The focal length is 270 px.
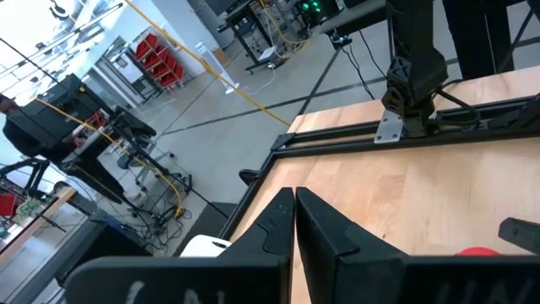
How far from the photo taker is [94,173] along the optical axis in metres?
2.411

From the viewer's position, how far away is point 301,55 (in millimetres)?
4009

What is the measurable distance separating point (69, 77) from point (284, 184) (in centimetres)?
245.9

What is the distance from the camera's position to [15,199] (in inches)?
90.36

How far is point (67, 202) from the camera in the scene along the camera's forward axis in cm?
232.9

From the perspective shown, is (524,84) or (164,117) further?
(164,117)

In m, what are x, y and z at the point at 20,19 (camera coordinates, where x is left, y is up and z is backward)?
(3.958, 2.131, -4.269)

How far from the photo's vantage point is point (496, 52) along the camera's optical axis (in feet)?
2.393

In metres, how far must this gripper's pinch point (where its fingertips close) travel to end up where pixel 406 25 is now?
0.359

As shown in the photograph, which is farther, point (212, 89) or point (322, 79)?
point (212, 89)

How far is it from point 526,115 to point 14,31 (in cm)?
609.1

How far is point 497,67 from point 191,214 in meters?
2.387

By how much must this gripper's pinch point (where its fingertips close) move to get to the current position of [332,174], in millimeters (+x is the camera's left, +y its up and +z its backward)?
(-117, -23, -473)

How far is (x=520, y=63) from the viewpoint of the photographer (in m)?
1.639

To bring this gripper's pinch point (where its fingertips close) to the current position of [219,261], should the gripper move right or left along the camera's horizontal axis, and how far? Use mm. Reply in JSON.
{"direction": "left", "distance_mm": 17}

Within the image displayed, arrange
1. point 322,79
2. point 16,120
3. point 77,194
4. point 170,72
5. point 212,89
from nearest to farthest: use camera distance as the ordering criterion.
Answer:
point 16,120 → point 77,194 → point 322,79 → point 212,89 → point 170,72

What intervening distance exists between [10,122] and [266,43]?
3.644 metres

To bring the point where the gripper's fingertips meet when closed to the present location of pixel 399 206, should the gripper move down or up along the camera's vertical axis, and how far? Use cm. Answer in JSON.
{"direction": "down", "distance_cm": 6.5}

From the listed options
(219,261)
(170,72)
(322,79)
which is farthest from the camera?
(170,72)

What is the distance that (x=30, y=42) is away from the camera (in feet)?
14.428

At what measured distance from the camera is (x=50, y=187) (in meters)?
2.394

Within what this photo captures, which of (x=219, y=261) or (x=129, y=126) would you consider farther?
(x=129, y=126)

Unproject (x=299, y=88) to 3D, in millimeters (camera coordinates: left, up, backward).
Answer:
(-317, 779, -3215)

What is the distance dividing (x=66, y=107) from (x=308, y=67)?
261.4cm

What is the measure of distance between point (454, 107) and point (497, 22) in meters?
0.378

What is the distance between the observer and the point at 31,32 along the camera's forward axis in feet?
14.439

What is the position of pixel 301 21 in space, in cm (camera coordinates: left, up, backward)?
(-50.6, 227.8, -466.3)
